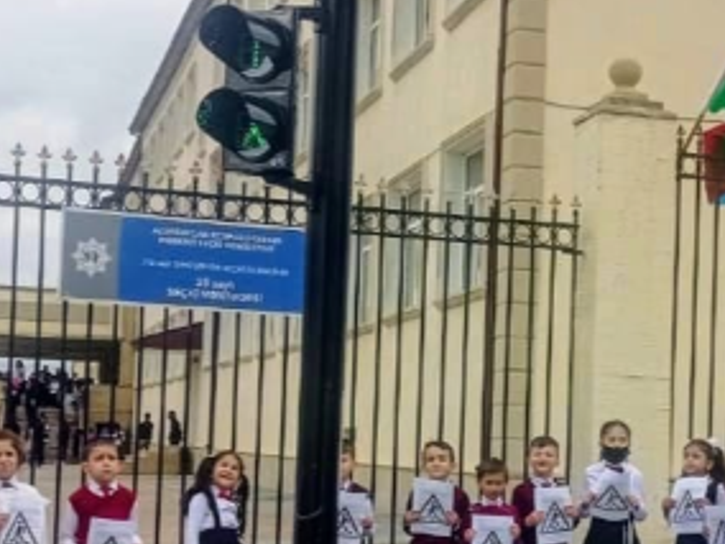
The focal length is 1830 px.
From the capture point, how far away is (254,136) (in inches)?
252

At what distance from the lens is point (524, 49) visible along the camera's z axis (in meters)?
17.8

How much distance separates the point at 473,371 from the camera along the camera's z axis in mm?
18990

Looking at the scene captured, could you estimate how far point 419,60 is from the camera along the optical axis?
879 inches

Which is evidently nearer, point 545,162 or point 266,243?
point 266,243

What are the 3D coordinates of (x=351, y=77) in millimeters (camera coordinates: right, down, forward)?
(-41, -686, 6448)

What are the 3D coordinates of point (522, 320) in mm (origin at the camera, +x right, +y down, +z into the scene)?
(1485, 450, 17120)

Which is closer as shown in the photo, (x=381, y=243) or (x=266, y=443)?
(x=381, y=243)

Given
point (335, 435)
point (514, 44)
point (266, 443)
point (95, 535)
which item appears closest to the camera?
point (335, 435)

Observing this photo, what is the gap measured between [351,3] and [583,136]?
19.2ft

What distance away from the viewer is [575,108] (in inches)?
712

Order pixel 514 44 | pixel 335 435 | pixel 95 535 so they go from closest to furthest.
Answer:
1. pixel 335 435
2. pixel 95 535
3. pixel 514 44

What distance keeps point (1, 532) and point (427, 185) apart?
12983 mm

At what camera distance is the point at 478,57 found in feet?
63.8

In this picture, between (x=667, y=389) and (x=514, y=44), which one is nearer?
(x=667, y=389)

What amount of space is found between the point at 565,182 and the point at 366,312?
572cm

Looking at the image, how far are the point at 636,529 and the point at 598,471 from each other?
63 cm

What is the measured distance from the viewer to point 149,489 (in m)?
30.1

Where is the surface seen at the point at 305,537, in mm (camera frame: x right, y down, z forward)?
(-197, 905, 6271)

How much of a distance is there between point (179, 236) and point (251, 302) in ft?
1.85

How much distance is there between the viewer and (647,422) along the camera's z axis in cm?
1180

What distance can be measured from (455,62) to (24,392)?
6230mm

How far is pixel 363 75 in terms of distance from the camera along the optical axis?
85.7 ft
